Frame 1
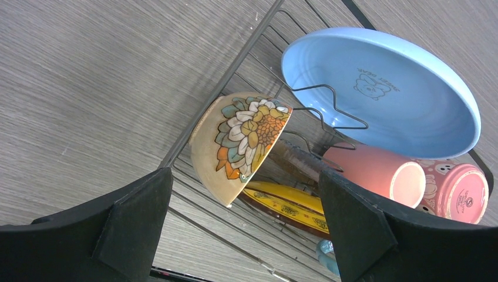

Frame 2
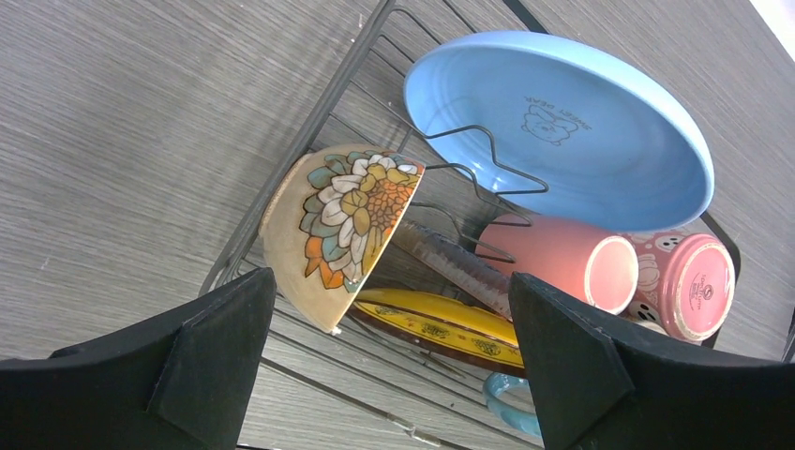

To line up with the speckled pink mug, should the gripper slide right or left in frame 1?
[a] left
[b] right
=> b
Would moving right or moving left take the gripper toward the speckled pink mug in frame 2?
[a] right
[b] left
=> a
